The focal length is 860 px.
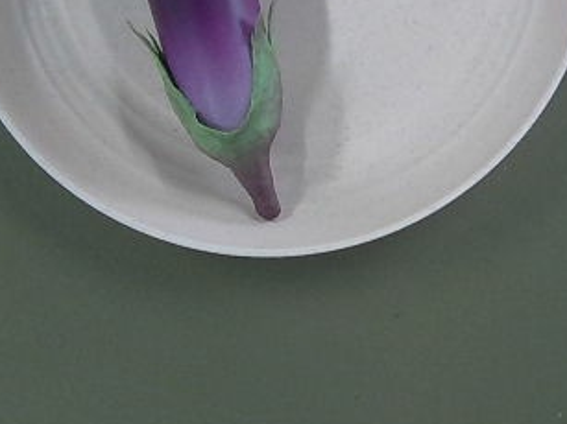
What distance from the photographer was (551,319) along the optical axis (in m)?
0.319

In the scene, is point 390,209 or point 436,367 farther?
point 436,367

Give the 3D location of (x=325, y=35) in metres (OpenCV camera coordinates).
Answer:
(0.016, -0.066, 0.316)

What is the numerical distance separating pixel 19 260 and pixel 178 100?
97 mm

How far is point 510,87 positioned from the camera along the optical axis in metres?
0.299

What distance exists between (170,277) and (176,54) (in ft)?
0.293

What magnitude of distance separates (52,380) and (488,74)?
0.200 m

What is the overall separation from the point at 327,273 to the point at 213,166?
0.059 meters

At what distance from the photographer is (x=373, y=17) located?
12.36 inches

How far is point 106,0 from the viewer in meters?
0.323

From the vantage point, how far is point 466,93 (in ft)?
1.009

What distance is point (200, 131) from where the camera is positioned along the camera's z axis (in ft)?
0.963

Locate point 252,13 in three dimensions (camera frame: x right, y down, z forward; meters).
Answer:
(-0.011, -0.067, 0.289)

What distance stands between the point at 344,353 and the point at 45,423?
116mm

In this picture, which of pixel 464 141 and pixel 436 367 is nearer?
pixel 464 141

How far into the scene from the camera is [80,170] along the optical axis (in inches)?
12.14

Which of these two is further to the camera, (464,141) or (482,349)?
(482,349)

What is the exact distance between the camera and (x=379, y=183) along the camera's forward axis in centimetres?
31.0

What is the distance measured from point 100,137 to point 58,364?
88mm

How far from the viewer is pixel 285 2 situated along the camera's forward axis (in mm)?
317

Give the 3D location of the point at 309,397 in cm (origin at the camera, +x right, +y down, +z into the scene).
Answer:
(1.0, 6.9, 33.0)
